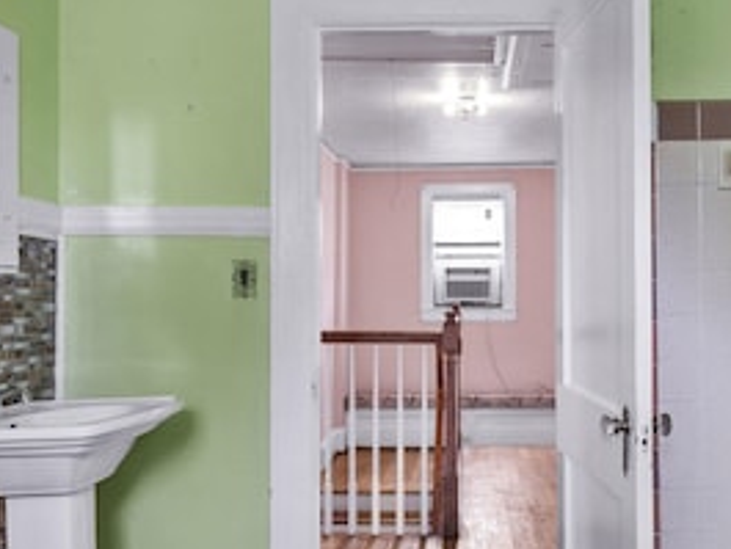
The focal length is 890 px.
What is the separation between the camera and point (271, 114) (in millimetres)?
2583

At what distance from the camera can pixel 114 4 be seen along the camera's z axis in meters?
2.65

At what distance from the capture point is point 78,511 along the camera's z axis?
2017 millimetres

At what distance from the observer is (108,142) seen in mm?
2658

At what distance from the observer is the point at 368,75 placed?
438 cm

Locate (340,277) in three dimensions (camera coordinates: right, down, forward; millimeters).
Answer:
(-167, 22, 6683)

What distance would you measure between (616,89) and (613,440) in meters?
0.76

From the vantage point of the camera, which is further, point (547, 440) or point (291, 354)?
point (547, 440)

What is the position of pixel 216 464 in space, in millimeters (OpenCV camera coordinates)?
(-420, 548, 2617)

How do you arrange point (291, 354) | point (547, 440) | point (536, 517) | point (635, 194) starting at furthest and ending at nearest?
point (547, 440)
point (536, 517)
point (291, 354)
point (635, 194)

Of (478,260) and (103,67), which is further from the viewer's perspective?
(478,260)

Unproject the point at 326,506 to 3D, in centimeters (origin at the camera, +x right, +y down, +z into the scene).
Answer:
(-17, 110, 426)

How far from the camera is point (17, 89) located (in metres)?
2.41

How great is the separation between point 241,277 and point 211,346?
22cm

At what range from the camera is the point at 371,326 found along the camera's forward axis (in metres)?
6.98

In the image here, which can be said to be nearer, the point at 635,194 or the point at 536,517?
the point at 635,194

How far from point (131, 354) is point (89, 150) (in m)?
0.60

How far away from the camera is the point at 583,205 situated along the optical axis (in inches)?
85.5

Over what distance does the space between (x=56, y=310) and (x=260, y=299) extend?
1.94 ft

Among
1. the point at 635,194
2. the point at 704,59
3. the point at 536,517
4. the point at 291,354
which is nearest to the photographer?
the point at 635,194

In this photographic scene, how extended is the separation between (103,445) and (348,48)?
7.74ft

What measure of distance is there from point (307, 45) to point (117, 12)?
0.56 meters

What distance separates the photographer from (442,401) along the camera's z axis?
4200 millimetres
